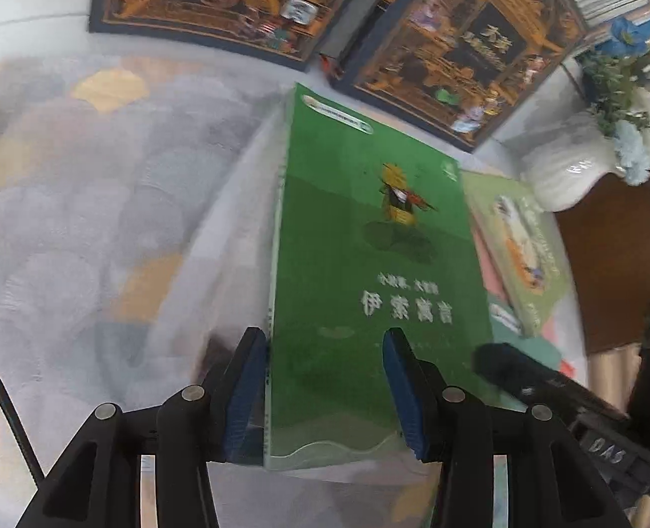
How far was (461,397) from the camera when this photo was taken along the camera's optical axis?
2.86 inches

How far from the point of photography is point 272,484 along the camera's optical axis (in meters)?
0.110

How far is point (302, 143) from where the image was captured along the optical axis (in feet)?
0.532

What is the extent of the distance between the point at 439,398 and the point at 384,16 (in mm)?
235

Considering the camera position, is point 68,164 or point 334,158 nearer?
point 68,164

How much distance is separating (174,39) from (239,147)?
0.373ft

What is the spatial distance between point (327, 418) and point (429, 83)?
10.20 inches

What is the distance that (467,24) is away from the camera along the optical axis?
0.557ft

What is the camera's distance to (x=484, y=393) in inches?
6.55

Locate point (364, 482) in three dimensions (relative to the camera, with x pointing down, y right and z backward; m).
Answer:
(0.111, 0.020, -0.127)

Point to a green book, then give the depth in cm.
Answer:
(367,243), 16.2 cm

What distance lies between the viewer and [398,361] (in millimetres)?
94

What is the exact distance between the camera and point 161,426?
0.063 m

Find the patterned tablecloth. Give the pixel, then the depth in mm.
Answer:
(76, 223), 104 mm

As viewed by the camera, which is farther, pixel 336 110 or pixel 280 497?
pixel 336 110

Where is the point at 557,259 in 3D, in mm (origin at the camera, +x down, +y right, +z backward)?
(-4, 328, -347)

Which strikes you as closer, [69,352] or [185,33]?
[69,352]

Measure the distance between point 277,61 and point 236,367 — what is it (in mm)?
218

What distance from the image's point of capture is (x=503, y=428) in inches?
2.42
